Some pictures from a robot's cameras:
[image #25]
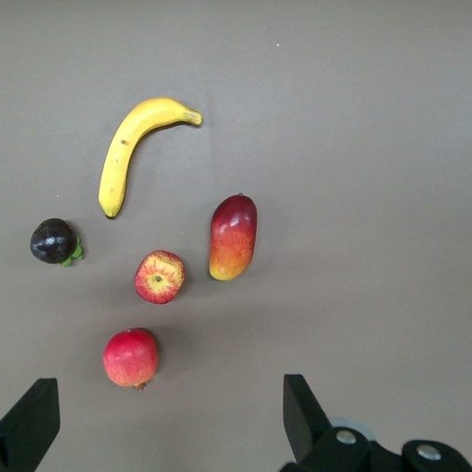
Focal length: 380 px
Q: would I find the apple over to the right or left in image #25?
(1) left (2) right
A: 1
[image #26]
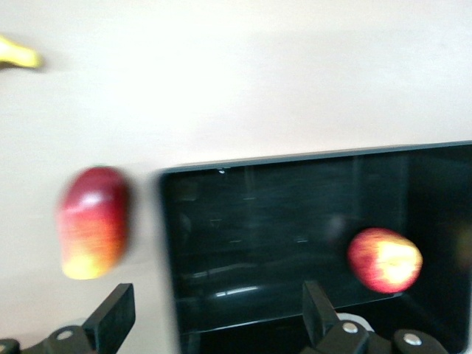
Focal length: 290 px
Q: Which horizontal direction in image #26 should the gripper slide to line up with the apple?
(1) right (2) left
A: 1
